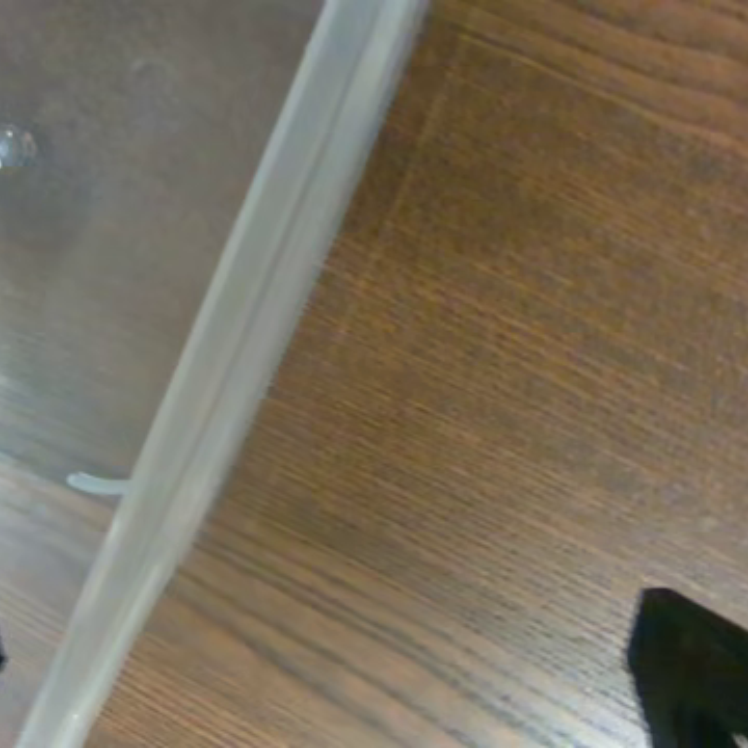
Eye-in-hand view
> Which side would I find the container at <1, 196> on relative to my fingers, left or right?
left
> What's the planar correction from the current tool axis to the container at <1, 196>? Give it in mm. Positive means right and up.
[-81, 40]
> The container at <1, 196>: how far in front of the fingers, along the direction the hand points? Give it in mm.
107
